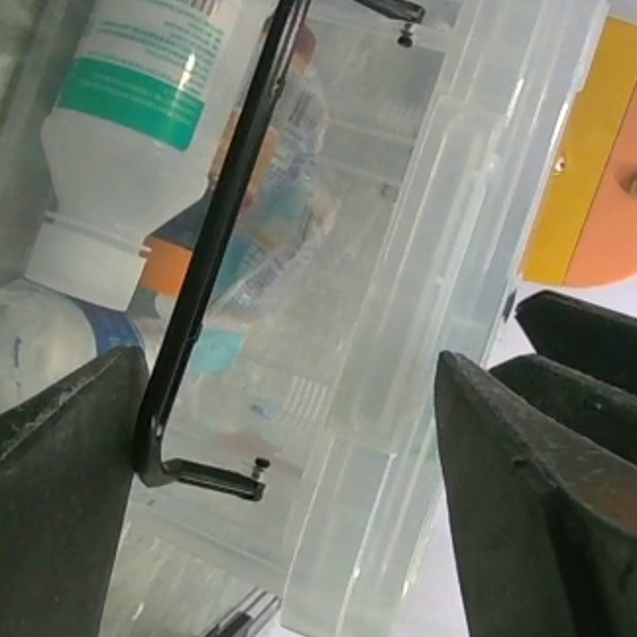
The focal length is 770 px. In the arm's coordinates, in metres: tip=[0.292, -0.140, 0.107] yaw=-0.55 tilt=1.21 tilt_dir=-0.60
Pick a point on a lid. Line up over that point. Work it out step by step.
Lid: pixel (77, 264)
Going straight down, the gripper lands at: (325, 367)
Gap right in the image ~ 0.020 m (measured parallel to the ground, though from here the point appears left of the landing spot)
Gap up in the image ~ -0.027 m (measured parallel to the ground, though from here the point appears above the landing spot)
Image right, in the arm's axes = (cos(yaw), sin(yaw)) = (cos(-0.55), sin(-0.55)) = (0.853, -0.523)
Image up, in the arm's axes = (-sin(yaw), cos(yaw)) = (0.523, 0.853)
Move = gap right * image right + gap up * image up = 0.020 * (0.853, -0.523) + (-0.027) * (0.523, 0.853) = (0.003, -0.033) m
Goal = tip + move = (0.292, -0.140) + (0.003, -0.033) = (0.295, -0.173) m
Length of the move = sqrt(0.003**2 + (-0.033)**2) = 0.033 m
Lined up to begin with (within 0.02 m)? 0.033 >= 0.02, so no
